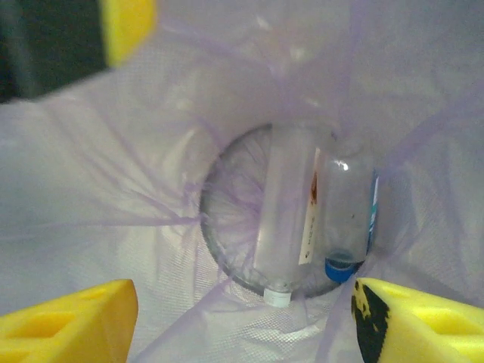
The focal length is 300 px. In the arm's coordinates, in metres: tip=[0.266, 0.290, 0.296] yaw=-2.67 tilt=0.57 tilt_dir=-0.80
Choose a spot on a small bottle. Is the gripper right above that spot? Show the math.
Small bottle: pixel (290, 213)
Where the gripper would land: (283, 232)
Offset right in the picture: about 0.007 m
Offset up in the picture: about 0.021 m
Picture right, in the arm's axes = (cos(yaw), sin(yaw)) = (cos(-2.67), sin(-2.67)) = (-0.891, -0.454)
Picture up, in the arm's axes = (-sin(yaw), cos(yaw)) = (0.454, -0.891)
Move = offset right * picture right + offset up * picture up = 0.007 * (-0.891, -0.454) + 0.021 * (0.454, -0.891) = (0.003, -0.022) m
Target = tip + move = (0.266, 0.290) + (0.003, -0.022) = (0.269, 0.268) m
Distance to move = sqrt(0.003^2 + (-0.022)^2) = 0.022 m
Lined up (within 0.02 m)? 0.022 >= 0.02, so no
